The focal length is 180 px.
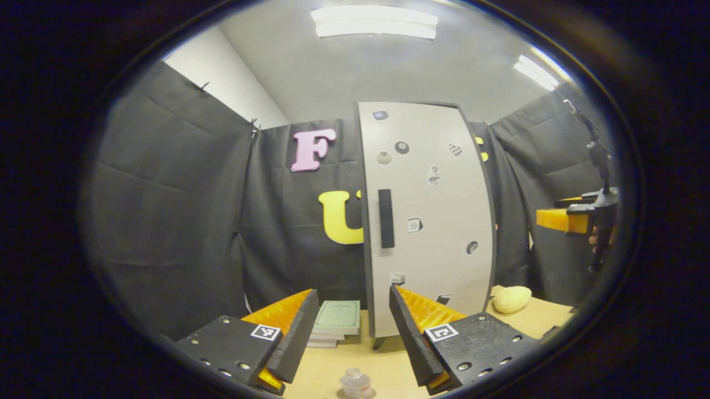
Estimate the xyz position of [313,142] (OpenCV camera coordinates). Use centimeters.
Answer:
(-27.8, -46.4, 113.1)

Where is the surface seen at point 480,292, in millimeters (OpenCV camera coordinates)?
(376, 305, 362)

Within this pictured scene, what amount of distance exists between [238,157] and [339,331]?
1.258m

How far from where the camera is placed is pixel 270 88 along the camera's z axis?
1853 millimetres

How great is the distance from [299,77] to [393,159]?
2329 millimetres

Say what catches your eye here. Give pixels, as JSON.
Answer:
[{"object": "small clear plastic bottle", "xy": [355, 383]}]

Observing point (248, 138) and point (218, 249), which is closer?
point (218, 249)

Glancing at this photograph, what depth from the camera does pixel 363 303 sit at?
0.851m

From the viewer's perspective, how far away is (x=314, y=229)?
0.969 metres

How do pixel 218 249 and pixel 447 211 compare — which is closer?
pixel 447 211

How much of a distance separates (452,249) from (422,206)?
0.161 metres

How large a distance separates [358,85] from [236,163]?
2.023 meters

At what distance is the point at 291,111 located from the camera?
248.5cm

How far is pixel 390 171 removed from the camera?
1.579 ft

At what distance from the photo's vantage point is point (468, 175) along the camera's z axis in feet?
1.469

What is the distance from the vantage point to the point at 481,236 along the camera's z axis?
40.9 cm

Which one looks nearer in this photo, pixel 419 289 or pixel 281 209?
pixel 419 289

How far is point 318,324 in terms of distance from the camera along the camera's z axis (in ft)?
1.718
